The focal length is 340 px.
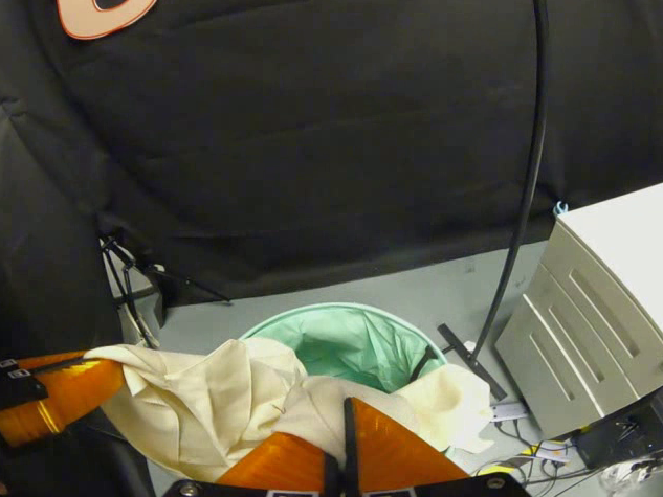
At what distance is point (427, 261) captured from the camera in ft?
3.781

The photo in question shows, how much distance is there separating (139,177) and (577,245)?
102.4 centimetres

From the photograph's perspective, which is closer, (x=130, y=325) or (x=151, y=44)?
(x=151, y=44)

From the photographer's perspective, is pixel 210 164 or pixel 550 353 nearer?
pixel 550 353

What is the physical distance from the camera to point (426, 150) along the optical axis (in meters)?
0.840

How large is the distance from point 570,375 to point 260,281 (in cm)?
97.5

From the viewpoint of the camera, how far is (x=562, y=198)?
1069mm

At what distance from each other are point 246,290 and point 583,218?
1034mm

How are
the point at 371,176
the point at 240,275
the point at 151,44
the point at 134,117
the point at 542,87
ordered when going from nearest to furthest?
1. the point at 542,87
2. the point at 151,44
3. the point at 134,117
4. the point at 371,176
5. the point at 240,275

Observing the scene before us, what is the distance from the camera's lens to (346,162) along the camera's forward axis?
84.3cm

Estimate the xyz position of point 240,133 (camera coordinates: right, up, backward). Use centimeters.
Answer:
(-21.9, 31.4, -74.2)

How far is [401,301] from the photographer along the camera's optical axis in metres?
1.082

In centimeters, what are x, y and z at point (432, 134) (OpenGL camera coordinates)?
(26.4, 34.0, -80.6)

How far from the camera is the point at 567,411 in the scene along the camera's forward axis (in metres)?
0.518

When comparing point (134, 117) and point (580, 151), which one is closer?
point (134, 117)

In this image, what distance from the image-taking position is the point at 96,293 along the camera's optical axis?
77.1 centimetres

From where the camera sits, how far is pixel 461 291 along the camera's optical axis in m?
1.079

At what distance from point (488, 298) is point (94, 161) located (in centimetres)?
127.8

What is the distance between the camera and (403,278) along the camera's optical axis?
1.158 metres

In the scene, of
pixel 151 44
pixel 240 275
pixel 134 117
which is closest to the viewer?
pixel 151 44

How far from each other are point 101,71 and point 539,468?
1.568m

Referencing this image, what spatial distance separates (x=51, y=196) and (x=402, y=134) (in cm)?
92.2

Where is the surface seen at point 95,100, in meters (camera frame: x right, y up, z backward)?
(-0.572, 0.405, -0.586)
